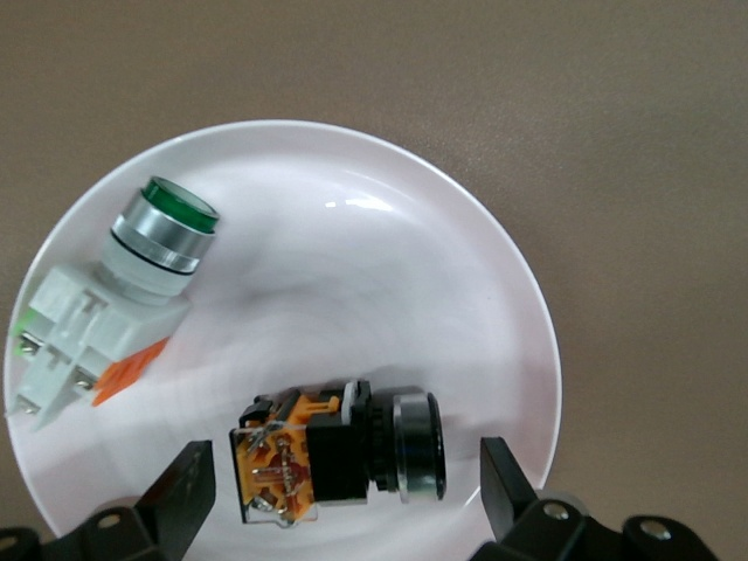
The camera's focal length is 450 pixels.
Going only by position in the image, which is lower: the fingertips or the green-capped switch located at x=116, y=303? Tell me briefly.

The fingertips are lower in the image.

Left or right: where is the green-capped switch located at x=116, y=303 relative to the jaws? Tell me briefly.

left

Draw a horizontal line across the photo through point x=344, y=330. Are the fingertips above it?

No.

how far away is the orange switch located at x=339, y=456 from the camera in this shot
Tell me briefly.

Approximately 141 millimeters.

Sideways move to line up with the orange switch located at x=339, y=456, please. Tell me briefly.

Around 1 millimeter to the left.

